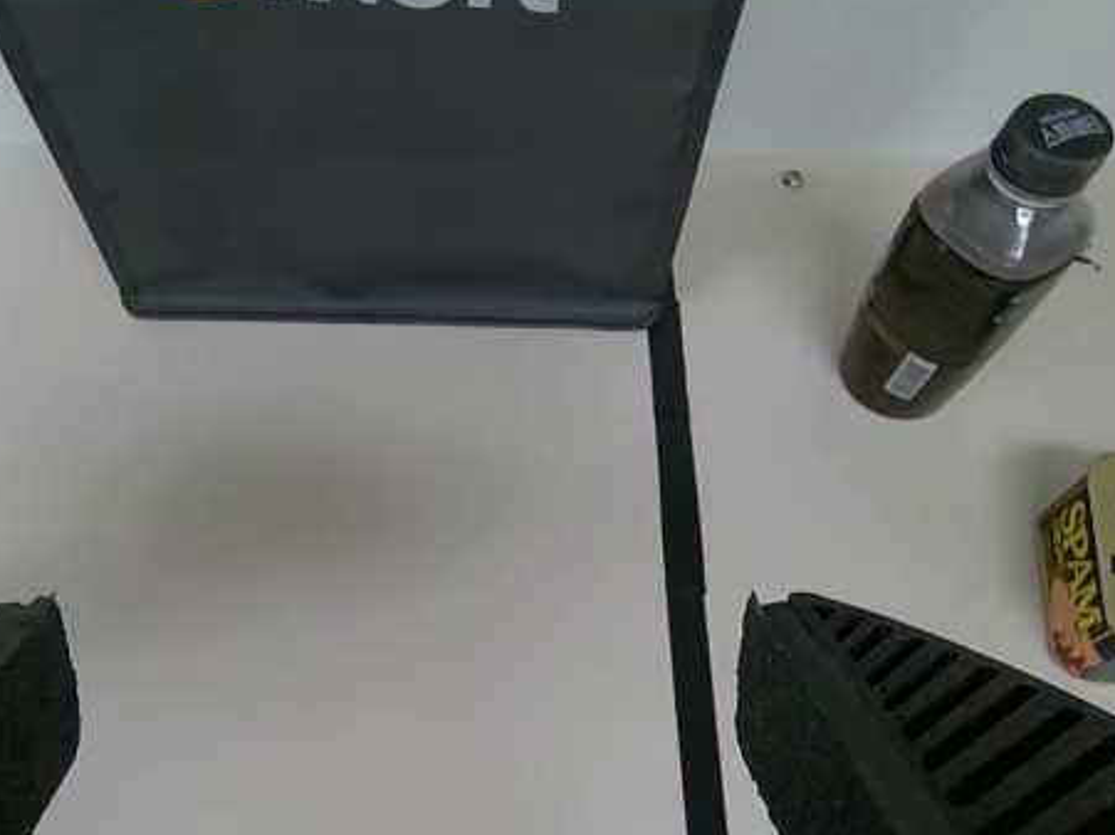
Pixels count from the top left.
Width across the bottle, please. 7.2cm
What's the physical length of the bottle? 16.3cm
